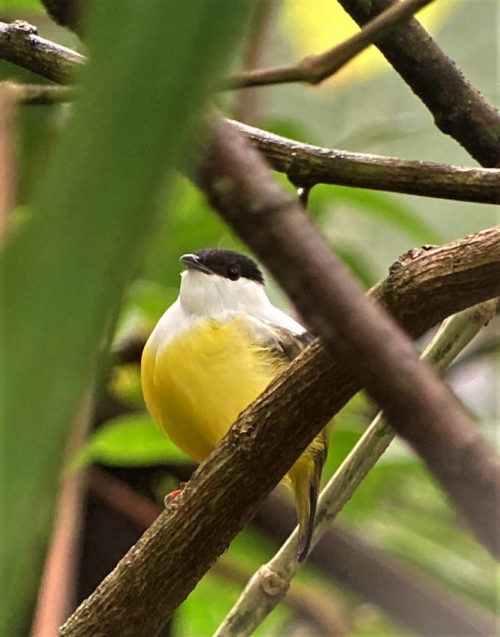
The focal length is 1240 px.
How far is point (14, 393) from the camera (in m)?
0.175
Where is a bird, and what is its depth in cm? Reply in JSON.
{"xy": [225, 366], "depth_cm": 36.8}
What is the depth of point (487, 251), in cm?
25.1
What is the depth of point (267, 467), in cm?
27.7
